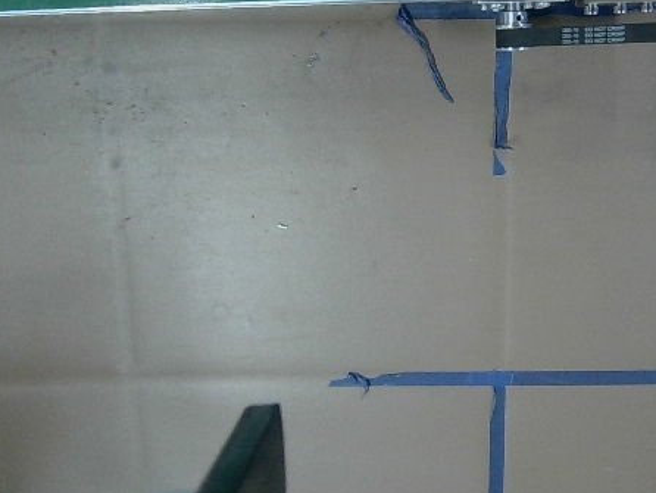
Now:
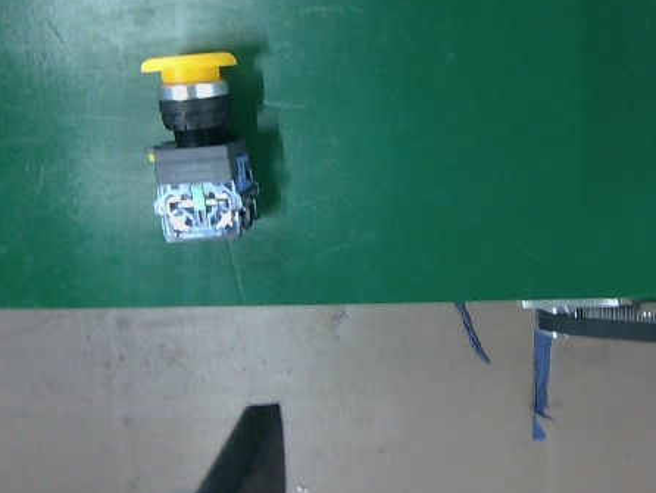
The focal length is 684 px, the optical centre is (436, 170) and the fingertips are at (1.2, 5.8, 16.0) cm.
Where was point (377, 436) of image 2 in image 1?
[350, 174]
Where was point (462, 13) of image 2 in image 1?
out of view
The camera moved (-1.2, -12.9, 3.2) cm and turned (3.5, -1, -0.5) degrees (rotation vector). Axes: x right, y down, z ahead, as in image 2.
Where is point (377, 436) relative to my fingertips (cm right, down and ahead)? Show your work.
In image 1: (350, 174)
Lens distortion: small
With the camera's turn undone = (350, 174) rotated by (-3.5, 1, 0.5) degrees = (362, 215)
Disparity in y = 215 - 436 = -221 px
Pixels from centre = 215 - 170 = 45 px
Depth = (focal length * move down - pixels from centre * move ahead) / disparity = (684 * (-12.9) - 45 * 3.2) / (-221) = (-8823.6 - 144) / (-221) = -8967.6 / (-221) = 40.6 cm
Right of the camera = (x - centre x) * depth / focal length = (377 - 436) * 40.6 / 684 = -3.5 cm
Down from the camera = (y - centre y) * depth / focal length = (436 - 170) * 40.6 / 684 = 15.8 cm
From the fingertips = (right, down, depth) - fingertips = (-3.5, 15.8, 40.6) - (1.2, 5.8, 16.0) = (-4.7, 10.0, 24.6) cm
Between the fingers? no
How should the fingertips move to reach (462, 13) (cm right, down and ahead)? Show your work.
In image 1: out of view, so can't triangulate
Estimated depth: about 30.7 cm
Right of the camera = (x - centre x) * depth / focal length = (462 - 436) * 30.7 / 684 = 1.2 cm
Down from the camera = (y - centre y) * depth / focal length = (13 - 170) * 30.7 / 684 = -7.0 cm
From the fingertips = (right, down, depth) - fingertips = (1.2, -7.0, 30.7) - (1.2, 5.8, 16.0) = (0.0, -12.8, 14.7) cm
Between the fingers? no
